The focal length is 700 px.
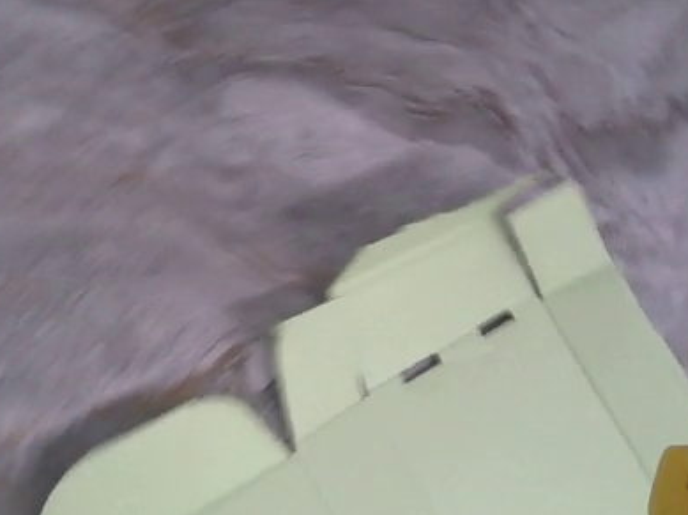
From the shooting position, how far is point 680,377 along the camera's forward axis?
35.0 centimetres

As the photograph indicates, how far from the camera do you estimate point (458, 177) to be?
1.147 ft

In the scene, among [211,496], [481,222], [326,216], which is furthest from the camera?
[481,222]

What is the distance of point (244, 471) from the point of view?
24.6 centimetres

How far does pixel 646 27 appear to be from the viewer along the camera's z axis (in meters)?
0.482

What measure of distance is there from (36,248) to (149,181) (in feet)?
0.171

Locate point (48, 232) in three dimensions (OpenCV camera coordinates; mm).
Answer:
(-109, -9, 248)

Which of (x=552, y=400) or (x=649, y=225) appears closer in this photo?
(x=552, y=400)

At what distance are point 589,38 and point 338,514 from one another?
34.1 centimetres

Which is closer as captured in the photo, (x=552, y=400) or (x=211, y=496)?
(x=211, y=496)

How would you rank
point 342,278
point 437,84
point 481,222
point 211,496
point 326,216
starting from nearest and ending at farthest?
point 211,496
point 342,278
point 326,216
point 481,222
point 437,84

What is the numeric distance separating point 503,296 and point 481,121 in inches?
3.98

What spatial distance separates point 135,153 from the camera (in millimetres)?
276

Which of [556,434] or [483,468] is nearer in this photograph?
[483,468]

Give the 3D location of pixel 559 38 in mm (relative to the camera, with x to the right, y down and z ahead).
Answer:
(134, -136, 433)

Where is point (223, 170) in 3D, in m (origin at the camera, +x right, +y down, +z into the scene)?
(-0.051, -0.037, 0.291)

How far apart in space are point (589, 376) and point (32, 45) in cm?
28.7

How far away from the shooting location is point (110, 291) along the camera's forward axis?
251 mm

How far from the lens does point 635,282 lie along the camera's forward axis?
37.8 cm

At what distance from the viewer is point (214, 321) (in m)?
0.265

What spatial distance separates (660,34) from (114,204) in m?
0.404

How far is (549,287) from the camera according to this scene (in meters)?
0.335

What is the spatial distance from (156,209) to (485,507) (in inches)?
6.99
